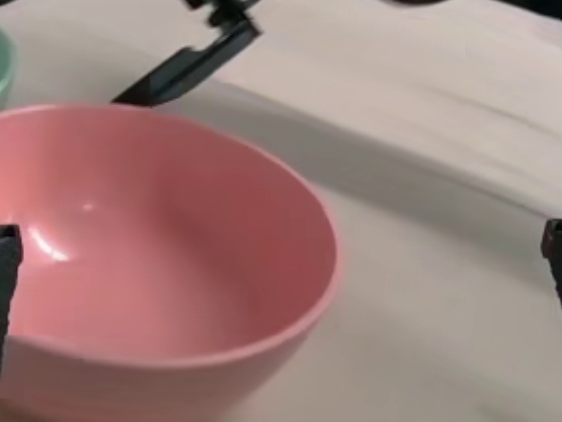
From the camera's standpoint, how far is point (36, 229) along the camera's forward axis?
0.935ft

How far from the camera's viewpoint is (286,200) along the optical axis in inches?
11.25

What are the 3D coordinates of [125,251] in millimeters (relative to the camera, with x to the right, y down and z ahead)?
(-60, 15, 295)

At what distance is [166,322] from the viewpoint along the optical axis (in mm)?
272

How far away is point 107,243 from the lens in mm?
295

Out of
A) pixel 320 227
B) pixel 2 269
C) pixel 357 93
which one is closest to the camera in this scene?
pixel 2 269

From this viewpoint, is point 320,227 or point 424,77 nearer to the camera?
point 320,227

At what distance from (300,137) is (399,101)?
3.98 inches

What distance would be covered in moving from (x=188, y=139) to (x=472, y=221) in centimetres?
16.6

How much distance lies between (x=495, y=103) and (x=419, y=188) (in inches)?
6.17

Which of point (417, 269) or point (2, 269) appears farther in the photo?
point (417, 269)

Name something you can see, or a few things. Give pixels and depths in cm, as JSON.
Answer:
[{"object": "pink bowl", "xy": [113, 277], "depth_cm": 28.4}]

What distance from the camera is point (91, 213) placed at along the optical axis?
299 millimetres

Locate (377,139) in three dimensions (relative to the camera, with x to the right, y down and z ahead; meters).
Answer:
(0.055, -0.042, 0.456)

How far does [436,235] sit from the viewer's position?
38.1 centimetres

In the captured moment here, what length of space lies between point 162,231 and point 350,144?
0.553 ft

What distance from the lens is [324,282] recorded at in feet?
0.812

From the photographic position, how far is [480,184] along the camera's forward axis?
436mm
